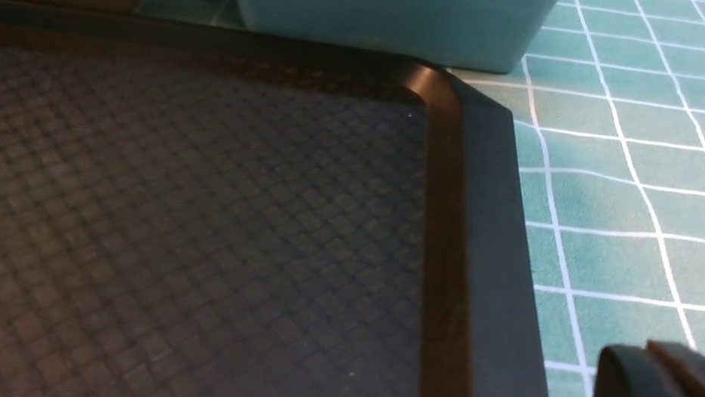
Input: Let me know the depth of the surface at 295,265.
Output: 283 millimetres.
Input: Is the separation between the surface at 262,177 and the camera under 700 millimetres?
Output: Yes.
Input: How much distance separates the camera from the surface at 148,380?
Output: 238 millimetres.
Input: Checking: how far is the surface at 66,47 from my camera right now?
Output: 381 millimetres.
Input: Let me know whether the surface at 669,321 is farther from the camera than 100 millimetres.
Output: Yes.
Input: Is the gap between the camera and the surface at 403,297 smaller than 200 millimetres?
Output: No.
